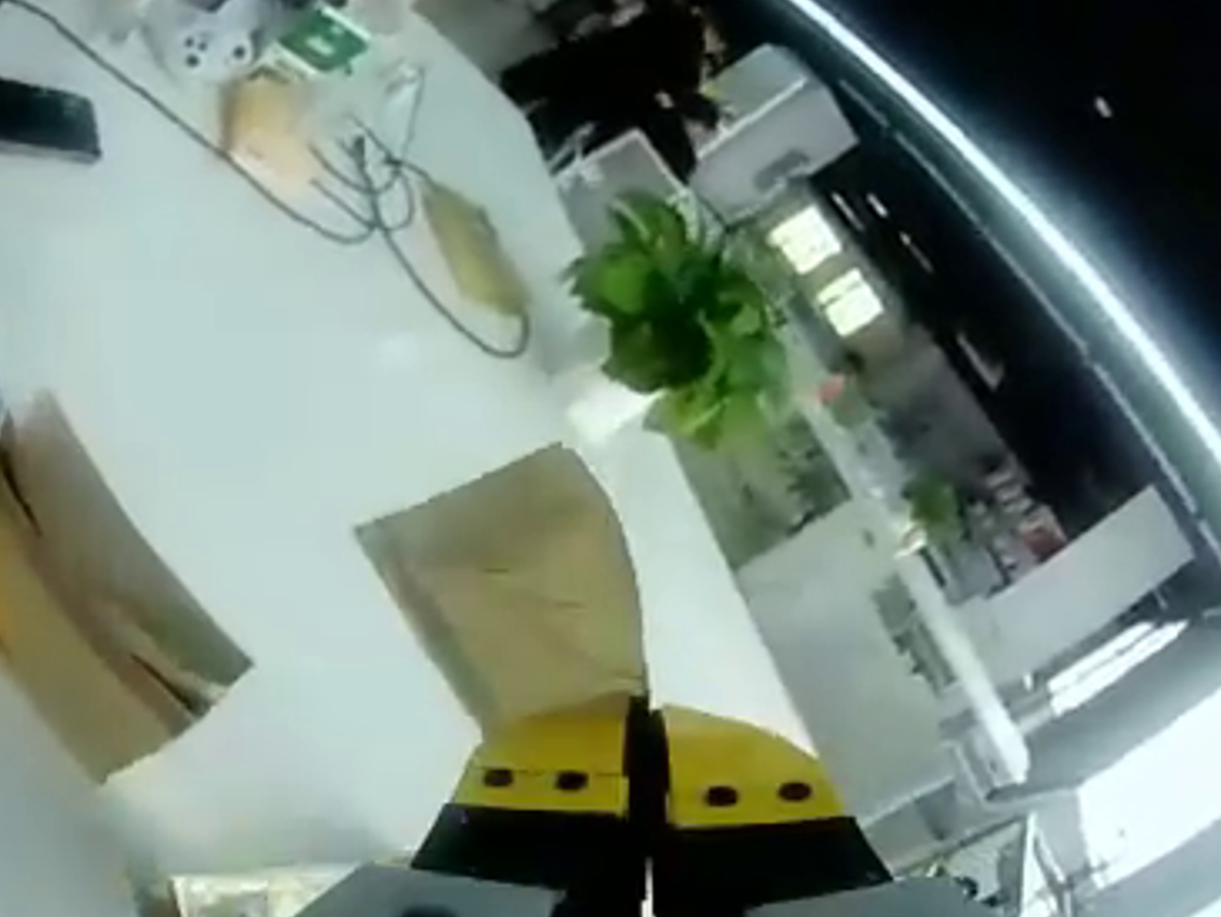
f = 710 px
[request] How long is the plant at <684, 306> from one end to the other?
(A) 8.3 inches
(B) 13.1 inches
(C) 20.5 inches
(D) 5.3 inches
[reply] (B)
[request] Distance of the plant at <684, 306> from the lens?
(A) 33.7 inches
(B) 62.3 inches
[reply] (A)
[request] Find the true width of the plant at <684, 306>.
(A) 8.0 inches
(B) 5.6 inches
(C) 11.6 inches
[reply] (A)
